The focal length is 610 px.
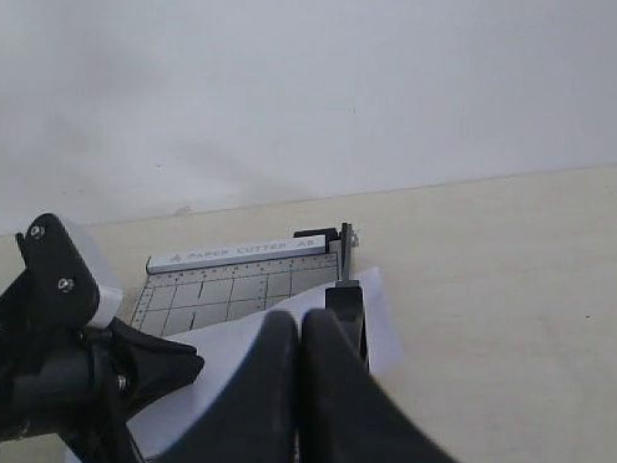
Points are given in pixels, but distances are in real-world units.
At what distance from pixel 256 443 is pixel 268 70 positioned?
56.4 cm

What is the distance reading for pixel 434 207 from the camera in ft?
2.099

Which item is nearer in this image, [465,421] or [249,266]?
[465,421]

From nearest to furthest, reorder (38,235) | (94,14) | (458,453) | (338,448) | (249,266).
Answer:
1. (338,448)
2. (38,235)
3. (458,453)
4. (249,266)
5. (94,14)

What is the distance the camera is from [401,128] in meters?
0.636

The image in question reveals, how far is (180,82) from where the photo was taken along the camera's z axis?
62.0cm

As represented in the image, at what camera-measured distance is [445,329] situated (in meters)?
0.499

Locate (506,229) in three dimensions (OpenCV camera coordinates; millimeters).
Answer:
(188, -2, 590)

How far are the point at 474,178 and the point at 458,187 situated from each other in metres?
0.022

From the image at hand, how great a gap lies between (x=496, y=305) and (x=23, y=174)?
0.527 meters

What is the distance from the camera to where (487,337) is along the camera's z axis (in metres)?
0.484

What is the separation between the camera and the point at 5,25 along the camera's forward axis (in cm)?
59.5

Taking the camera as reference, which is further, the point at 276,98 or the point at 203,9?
the point at 276,98

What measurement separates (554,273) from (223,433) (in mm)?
502

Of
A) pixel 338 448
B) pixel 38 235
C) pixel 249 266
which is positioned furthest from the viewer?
pixel 249 266

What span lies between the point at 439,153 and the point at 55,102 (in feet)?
1.344

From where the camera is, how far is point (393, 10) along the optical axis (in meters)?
0.564

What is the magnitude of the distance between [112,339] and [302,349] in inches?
12.08

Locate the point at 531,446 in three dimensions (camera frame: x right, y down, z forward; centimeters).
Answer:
(14.0, 13.5, 40.7)

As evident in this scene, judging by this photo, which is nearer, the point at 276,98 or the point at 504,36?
the point at 504,36

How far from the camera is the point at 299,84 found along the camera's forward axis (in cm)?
61.2

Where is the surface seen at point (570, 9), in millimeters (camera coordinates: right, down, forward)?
(238, -203, 555)

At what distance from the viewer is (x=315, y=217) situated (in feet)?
2.172
